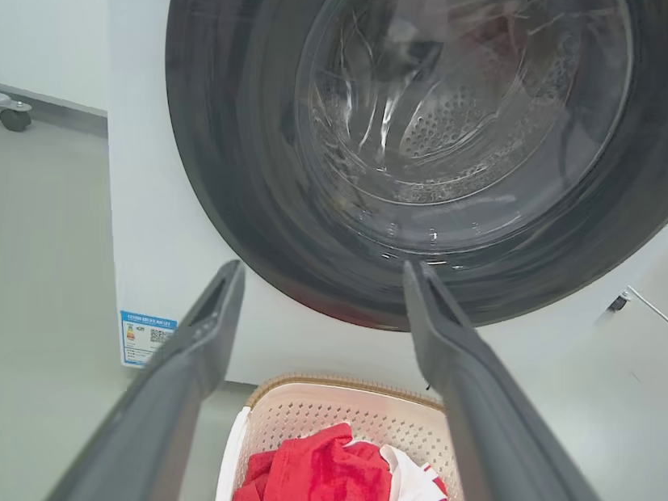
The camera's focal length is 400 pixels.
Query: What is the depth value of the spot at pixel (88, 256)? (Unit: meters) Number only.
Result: 0.727
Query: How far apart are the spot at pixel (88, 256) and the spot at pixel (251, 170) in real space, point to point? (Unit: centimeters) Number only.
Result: 54.5
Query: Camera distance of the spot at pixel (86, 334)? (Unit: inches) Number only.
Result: 23.7
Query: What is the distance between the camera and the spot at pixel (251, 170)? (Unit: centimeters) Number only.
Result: 35.7
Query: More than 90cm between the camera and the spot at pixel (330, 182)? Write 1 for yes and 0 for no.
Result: 0
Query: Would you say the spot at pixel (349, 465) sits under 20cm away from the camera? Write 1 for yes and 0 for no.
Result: 0
